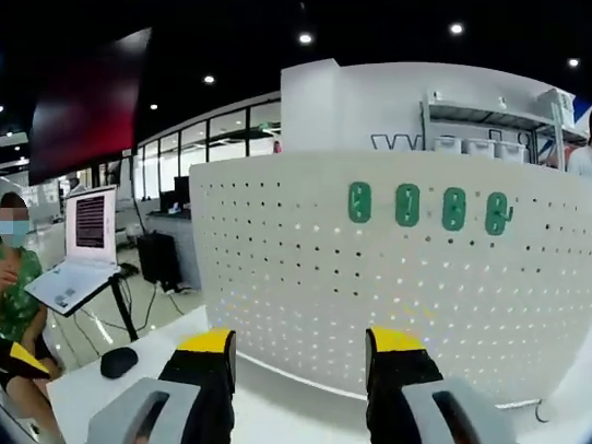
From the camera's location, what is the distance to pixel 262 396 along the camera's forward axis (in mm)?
303

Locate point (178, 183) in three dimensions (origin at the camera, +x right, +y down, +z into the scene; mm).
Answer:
(-1432, -474, 2536)

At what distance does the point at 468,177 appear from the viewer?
0.181 m

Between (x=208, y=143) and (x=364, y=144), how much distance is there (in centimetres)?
320.9

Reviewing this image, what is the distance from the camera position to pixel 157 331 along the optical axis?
1.455 ft

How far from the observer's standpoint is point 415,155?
0.671ft

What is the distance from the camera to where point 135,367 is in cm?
31.1

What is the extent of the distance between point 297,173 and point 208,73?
12.801 ft

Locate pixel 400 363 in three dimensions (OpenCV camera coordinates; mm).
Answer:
(39, 53, 69)

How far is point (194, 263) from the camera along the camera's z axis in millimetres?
2118

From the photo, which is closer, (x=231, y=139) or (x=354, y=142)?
(x=354, y=142)

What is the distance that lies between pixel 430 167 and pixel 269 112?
3781mm

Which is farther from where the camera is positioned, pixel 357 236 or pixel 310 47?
pixel 310 47

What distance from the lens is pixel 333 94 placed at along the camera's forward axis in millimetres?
2302

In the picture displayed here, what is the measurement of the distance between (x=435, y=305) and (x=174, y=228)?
243.8 centimetres

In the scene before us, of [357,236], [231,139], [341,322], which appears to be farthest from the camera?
[231,139]

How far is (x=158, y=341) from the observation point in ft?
1.343
